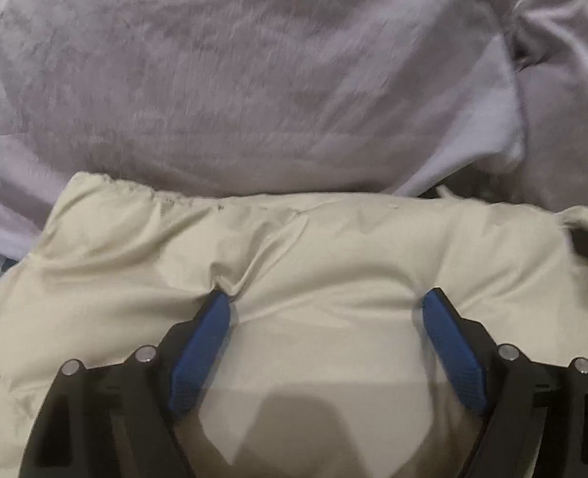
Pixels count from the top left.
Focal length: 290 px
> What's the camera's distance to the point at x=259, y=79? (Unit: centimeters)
16.7
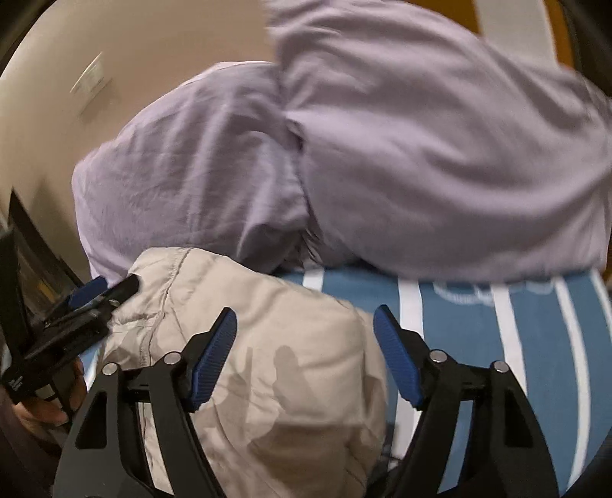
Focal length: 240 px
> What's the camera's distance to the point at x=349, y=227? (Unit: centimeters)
25.9
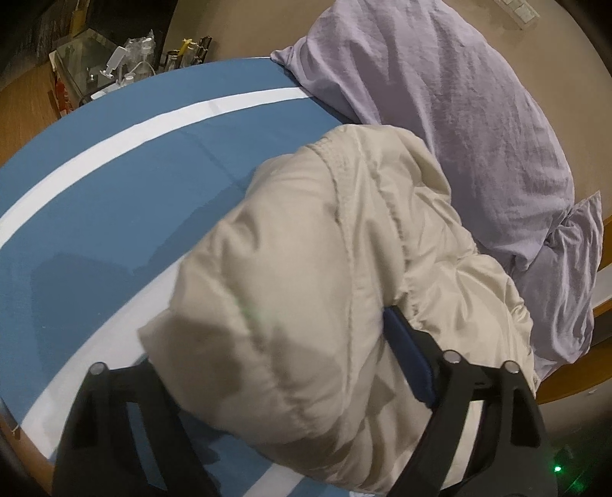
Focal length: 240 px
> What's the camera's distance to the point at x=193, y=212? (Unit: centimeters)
14.7
